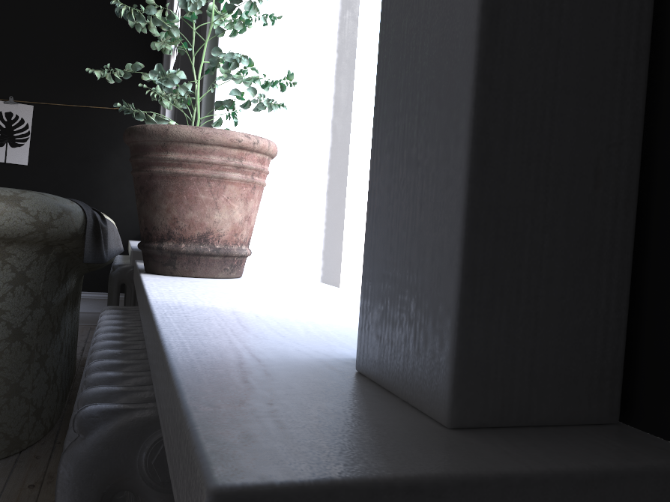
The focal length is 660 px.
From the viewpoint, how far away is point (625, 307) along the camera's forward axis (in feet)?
1.48

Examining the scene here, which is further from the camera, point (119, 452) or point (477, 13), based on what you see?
point (119, 452)

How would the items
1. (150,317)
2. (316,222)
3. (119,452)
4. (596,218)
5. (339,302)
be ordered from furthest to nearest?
(316,222), (339,302), (150,317), (119,452), (596,218)

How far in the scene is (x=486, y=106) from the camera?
0.41m

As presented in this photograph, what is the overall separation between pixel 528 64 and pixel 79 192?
670 cm

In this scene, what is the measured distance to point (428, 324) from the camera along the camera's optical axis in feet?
1.47

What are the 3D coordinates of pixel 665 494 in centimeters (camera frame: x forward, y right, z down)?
(37, 19, 14)

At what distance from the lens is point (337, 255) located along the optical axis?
85.2 inches

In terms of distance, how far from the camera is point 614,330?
450 mm

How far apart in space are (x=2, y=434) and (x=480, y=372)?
2896 mm

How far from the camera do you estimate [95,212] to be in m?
3.08

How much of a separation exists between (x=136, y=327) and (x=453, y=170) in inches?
42.1

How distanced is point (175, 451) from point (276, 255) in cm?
166

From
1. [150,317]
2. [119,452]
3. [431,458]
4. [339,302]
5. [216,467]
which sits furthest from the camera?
[339,302]

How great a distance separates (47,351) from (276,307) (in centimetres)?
242

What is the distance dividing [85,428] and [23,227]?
6.86ft

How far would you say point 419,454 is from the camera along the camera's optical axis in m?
0.36

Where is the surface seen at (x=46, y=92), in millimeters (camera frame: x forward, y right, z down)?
(6454, -2756, -1516)

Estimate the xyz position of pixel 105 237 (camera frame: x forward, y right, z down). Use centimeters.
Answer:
(310, -106, -6)

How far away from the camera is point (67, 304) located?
133 inches

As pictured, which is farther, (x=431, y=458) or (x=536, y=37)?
(x=536, y=37)

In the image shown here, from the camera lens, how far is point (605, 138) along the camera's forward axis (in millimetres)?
441

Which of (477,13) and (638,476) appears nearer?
(638,476)
